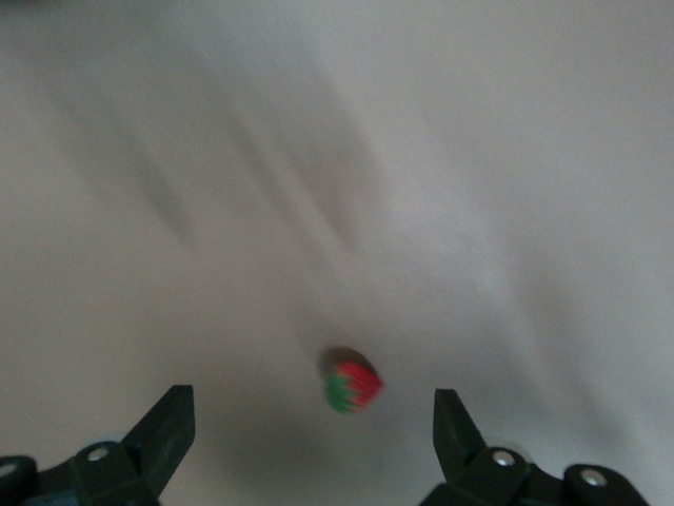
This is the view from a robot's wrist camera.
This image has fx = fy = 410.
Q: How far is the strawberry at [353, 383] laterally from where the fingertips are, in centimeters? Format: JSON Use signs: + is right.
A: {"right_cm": 1.8}
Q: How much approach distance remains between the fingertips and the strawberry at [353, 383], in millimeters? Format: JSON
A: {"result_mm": 94}
